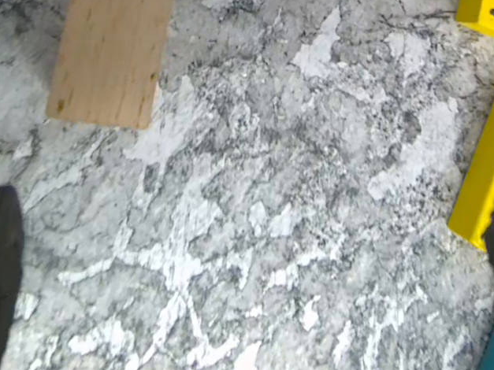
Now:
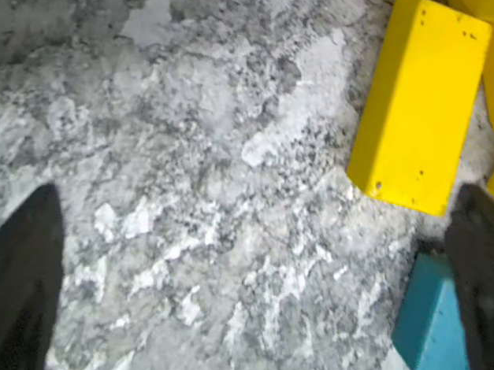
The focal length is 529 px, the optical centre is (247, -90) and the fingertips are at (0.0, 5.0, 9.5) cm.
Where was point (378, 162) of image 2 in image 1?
[482, 216]
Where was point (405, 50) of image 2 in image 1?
out of view
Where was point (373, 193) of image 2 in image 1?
[476, 242]
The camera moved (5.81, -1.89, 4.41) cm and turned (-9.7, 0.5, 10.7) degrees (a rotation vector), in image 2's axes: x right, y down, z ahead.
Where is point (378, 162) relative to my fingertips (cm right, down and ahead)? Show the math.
In image 1: (482, 216)
Lens distortion: small
With the camera's turn undone = (482, 216) rotated by (9.7, -0.5, -10.7) degrees = (501, 62)
Disparity in x = 501 − 378 = 123 px
Pixels from centre = 501 − 247 = 254 px
Depth = (focal length × move right − pixels from centre × move ahead) / disparity = (529 × 5.81 − 254 × 4.41) / 123 = (3073.49 − 1120.14) / 123 = 1953.35 / 123 = 15.9 cm
Right of the camera ≈ 3.9 cm
Down from the camera ≈ 7.1 cm
Offset = (right, down, depth) − fingertips = (3.9, 7.1, 15.9) − (0.0, 5.0, 9.5) = (3.9, 2.1, 6.4) cm
Between the fingers? no
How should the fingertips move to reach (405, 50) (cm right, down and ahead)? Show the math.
In image 1: out of view, so can't triangulate
Estimated depth ≈ 16.4 cm
Right of the camera ≈ 4.9 cm
Down from the camera ≈ 4.1 cm
Offset = (right, down, depth) − fingertips = (4.9, 4.1, 16.4) − (0.0, 5.0, 9.5) = (4.9, -0.9, 6.9) cm
Between the fingers? no
